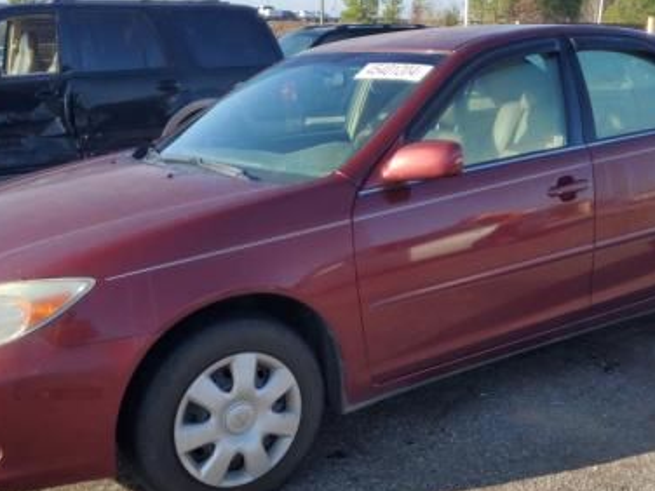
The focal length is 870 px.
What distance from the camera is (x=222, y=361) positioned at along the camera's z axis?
2888mm

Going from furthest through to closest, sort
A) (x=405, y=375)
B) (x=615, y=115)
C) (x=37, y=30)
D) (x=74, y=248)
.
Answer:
1. (x=37, y=30)
2. (x=615, y=115)
3. (x=405, y=375)
4. (x=74, y=248)

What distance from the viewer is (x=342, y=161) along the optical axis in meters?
3.28

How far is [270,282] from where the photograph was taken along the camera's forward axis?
2924mm

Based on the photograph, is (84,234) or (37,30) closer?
(84,234)

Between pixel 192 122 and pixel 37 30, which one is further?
pixel 37 30

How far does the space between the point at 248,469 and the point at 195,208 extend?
92 centimetres

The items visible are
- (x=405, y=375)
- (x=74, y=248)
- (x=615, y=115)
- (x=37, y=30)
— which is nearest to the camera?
(x=74, y=248)

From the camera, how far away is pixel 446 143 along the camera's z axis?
315 centimetres

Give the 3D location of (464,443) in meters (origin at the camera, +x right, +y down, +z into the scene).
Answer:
(0.55, 0.80, 3.46)

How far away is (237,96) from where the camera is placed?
14.1 ft

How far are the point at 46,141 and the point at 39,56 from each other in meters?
0.75

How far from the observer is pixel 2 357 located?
102 inches

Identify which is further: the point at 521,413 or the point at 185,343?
the point at 521,413

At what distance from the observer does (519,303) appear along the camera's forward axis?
3.58 metres

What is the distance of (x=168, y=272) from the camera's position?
2.78m

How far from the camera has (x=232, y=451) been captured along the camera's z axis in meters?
2.95

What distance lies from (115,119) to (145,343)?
5.40 meters

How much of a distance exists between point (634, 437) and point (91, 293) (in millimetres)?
2209

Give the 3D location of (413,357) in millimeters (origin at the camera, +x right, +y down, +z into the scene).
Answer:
(334, 434, 3328)

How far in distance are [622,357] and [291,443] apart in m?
2.05

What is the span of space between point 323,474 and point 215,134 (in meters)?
1.62

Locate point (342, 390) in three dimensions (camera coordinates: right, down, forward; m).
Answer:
(0.06, 0.54, 3.20)
